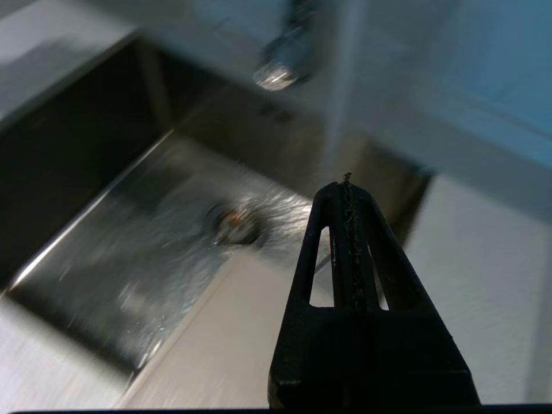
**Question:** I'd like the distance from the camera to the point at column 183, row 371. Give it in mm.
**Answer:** About 319 mm

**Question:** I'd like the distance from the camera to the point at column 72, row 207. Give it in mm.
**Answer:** About 642 mm

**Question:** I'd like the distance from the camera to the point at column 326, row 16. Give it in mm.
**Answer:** About 493 mm

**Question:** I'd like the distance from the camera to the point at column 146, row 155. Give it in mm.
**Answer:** About 706 mm

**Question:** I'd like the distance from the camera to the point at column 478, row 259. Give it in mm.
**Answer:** About 388 mm

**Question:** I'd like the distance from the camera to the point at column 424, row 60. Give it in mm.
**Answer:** About 491 mm

